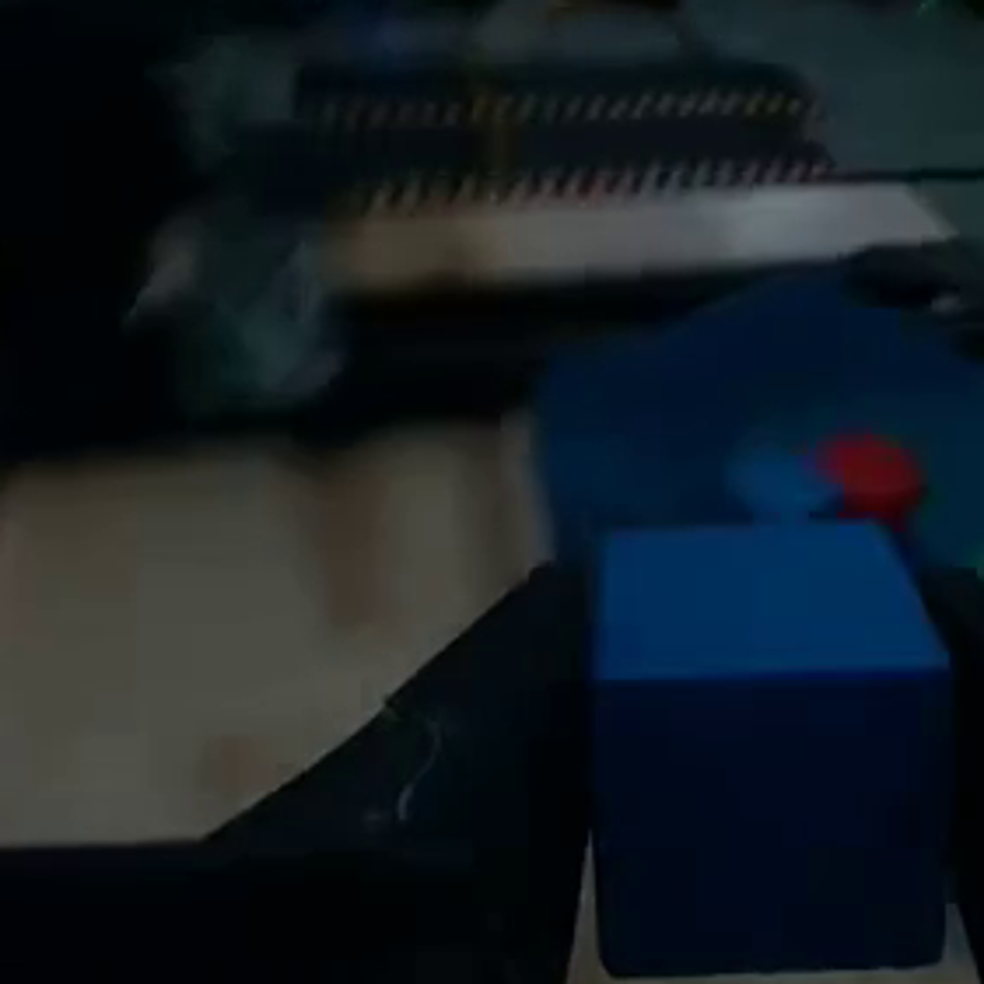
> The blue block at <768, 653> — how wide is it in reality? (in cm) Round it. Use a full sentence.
To grasp the blue block at <768, 653>, the gripper must open about 3 cm.
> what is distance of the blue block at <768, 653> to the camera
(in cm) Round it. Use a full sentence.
Seen from the camera, the blue block at <768, 653> lies at a depth of 9 cm.
